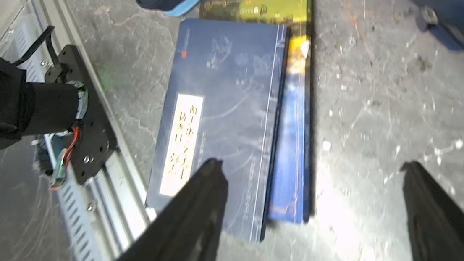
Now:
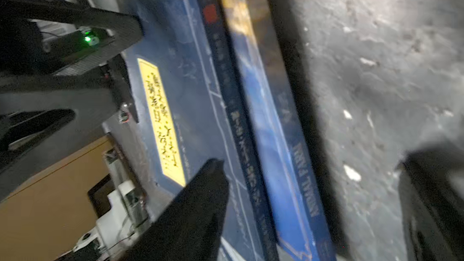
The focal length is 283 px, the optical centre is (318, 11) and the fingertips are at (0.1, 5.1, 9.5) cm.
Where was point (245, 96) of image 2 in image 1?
[284, 105]
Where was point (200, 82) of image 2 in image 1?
[263, 94]
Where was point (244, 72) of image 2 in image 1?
[287, 92]
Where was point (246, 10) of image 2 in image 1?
[304, 63]
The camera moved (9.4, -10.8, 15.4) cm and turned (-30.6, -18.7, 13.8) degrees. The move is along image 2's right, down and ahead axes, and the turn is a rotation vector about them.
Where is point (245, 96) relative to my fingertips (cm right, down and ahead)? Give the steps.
Match in image 1: (284, 105)
Lens distortion: small
Corrected for the turn = (284, 105) rotated by (30.6, 18.7, -13.8) degrees = (383, -56)
Disparity in y = -56 - 96 = -152 px
Pixels from centre = -56 - 11 = -67 px
Depth = (focal length * move down - pixels from centre * move ahead) / disparity = (283 * (-10.8) - (-67) * 15.4) / (-152) = (-3056.4 - (-1031.8)) / (-152) = -2024.6 / (-152) = 13.3 cm
Right of the camera ~ -3.5 cm
Down from the camera ~ 3.7 cm
From the fingertips = (right, down, depth) - fingertips = (-3.5, 3.7, 13.3) - (0.1, 5.1, 9.5) = (-3.6, -1.4, 3.8) cm
Would closing now pinch that exact spot? no
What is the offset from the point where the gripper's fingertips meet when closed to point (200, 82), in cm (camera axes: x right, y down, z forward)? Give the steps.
Match in image 1: (263, 94)
Lens distortion: small
Corrected for the turn = (263, 94) rotated by (30.6, 18.7, -13.8) degrees = (360, -62)
Disparity in x = 360 - 200 = 160 px
Pixels from centre = 360 - 318 = 42 px
Depth = (focal length * move right - pixels from centre * move ahead) / disparity = (283 * 9.4 - 42 * 15.4) / 160 = (2660.2 - 646.8) / 160 = 2013.4 / 160 = 12.6 cm
Right of the camera ~ -5.3 cm
Down from the camera ~ 2.9 cm
From the fingertips = (right, down, depth) - fingertips = (-5.3, 2.9, 12.6) - (0.1, 5.1, 9.5) = (-5.4, -2.2, 3.1) cm
Would closing now pinch that exact spot? no
